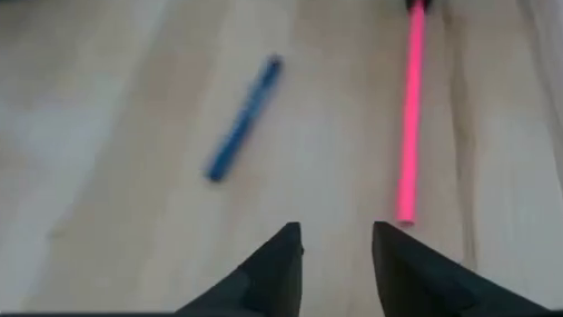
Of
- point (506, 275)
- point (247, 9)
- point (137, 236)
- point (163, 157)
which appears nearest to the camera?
point (506, 275)

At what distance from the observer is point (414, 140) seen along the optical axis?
0.17 meters

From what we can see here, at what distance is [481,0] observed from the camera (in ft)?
0.71

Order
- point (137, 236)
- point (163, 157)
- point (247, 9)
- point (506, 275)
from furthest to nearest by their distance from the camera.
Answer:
point (247, 9) → point (163, 157) → point (137, 236) → point (506, 275)

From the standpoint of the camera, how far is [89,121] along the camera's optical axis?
200 millimetres

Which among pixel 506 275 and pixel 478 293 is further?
pixel 506 275

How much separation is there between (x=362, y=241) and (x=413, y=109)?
75mm

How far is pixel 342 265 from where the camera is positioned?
0.14 m

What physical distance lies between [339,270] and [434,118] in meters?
0.09

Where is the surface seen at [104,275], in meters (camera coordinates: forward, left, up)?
(0.154, 0.074, -0.049)

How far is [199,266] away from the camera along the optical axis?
15.1 centimetres

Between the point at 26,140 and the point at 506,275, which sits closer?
the point at 506,275

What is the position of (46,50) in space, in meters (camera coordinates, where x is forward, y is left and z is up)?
(0.236, 0.145, 0.066)

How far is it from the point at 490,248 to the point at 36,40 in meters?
0.28

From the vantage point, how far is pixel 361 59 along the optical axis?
20.2 cm

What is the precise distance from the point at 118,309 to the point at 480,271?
145mm

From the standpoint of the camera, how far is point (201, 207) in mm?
165

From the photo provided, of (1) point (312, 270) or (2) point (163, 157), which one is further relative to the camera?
(2) point (163, 157)

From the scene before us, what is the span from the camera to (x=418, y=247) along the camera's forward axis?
0.08m

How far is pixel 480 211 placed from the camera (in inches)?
5.81

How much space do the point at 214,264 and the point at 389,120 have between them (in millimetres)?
107

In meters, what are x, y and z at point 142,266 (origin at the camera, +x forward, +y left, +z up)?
(0.154, 0.058, -0.046)

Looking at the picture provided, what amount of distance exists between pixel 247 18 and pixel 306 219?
0.14m
